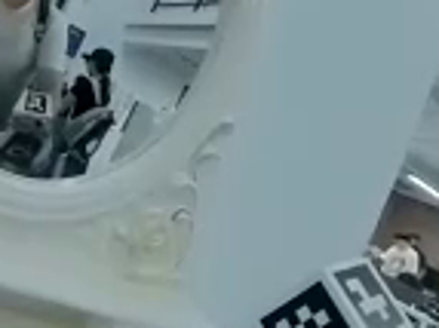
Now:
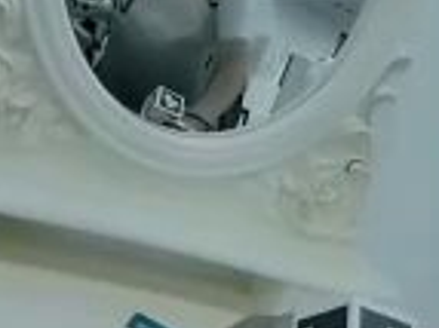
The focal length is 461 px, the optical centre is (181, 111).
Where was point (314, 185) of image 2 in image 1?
[143, 232]
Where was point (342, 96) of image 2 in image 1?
[174, 152]
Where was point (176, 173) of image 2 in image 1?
[17, 216]
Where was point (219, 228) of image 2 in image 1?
[55, 269]
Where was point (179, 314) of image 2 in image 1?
out of view
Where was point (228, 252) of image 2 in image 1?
[64, 292]
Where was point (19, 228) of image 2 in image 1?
out of view
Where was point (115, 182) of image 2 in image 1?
out of view
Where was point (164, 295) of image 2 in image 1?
out of view
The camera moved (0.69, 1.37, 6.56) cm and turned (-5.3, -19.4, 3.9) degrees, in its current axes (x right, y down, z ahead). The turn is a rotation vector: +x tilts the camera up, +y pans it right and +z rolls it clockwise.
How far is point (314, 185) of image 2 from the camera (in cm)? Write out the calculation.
In image 1: (143, 232)
Lens distortion: small
With the camera's turn undone = (143, 232) rotated by (5.3, 19.4, -3.9) degrees = (308, 187)
Shift in x = 308 - 314 = -6 px, too small to triangulate
Depth ≈ 68.0 cm
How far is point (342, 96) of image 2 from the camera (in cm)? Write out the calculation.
In image 1: (174, 152)
Lens distortion: too large to triangulate
Depth ≈ 66.1 cm
